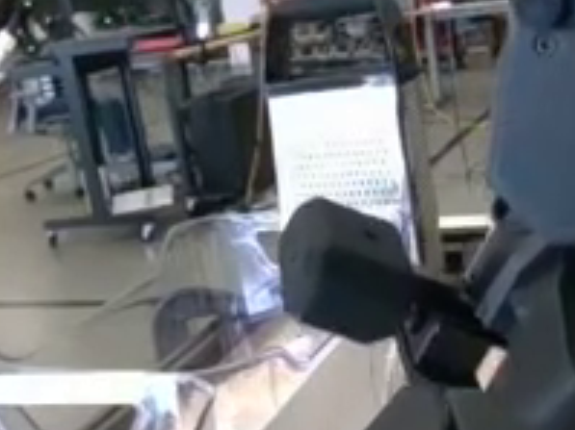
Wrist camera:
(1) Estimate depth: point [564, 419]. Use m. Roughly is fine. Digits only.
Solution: 0.23
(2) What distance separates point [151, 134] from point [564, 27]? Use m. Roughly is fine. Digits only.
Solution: 3.57
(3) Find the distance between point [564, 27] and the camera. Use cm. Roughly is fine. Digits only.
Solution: 22
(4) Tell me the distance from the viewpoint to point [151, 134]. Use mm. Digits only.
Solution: 3738
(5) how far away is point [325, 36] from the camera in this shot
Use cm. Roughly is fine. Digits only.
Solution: 64
